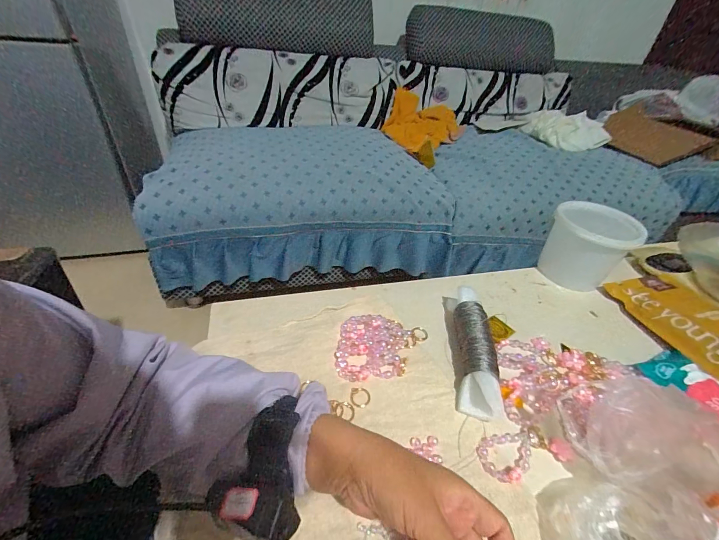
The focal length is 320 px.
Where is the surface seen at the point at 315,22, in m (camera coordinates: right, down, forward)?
(-0.165, -0.928, 1.217)

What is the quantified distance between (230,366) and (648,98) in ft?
8.110

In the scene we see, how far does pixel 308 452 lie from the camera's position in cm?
25.5

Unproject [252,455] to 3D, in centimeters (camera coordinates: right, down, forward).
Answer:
(-8.6, 14.9, 26.1)

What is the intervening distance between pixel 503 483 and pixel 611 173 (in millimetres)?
1314

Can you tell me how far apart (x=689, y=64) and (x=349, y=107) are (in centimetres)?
181.9

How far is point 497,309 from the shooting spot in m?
0.505

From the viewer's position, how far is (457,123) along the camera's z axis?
1.478m

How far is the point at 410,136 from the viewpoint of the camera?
1.363 m

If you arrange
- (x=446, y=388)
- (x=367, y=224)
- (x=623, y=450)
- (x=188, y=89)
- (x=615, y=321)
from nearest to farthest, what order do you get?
(x=623, y=450) < (x=446, y=388) < (x=615, y=321) < (x=367, y=224) < (x=188, y=89)

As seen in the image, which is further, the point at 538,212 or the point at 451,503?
the point at 538,212

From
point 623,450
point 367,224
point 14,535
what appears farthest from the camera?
point 367,224

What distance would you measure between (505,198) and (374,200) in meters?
0.445

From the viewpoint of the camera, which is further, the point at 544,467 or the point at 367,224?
the point at 367,224

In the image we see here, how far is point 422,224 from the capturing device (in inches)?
40.91

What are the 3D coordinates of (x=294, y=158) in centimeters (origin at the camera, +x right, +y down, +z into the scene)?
(-20.1, -34.5, 100.6)

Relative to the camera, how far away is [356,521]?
283 mm

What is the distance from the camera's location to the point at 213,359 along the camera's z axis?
0.319m

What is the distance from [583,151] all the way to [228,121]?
4.599 feet

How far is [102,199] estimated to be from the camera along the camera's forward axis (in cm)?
123.4

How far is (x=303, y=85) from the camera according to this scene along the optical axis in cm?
129.7

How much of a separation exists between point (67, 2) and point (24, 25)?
2.083 ft

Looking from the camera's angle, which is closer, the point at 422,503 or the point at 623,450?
the point at 422,503
